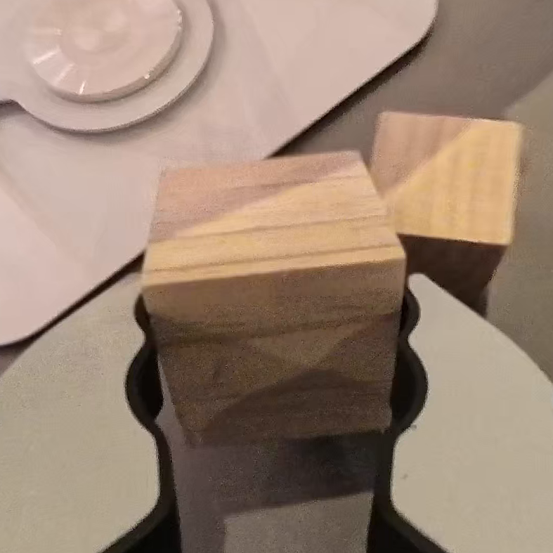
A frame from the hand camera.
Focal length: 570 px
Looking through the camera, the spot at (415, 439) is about 8.0 centimeters away.
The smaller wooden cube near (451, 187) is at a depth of 15.5 centimeters.
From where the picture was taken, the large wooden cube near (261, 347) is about 12.1 centimeters away.
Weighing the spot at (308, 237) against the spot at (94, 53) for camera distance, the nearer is the spot at (308, 237).
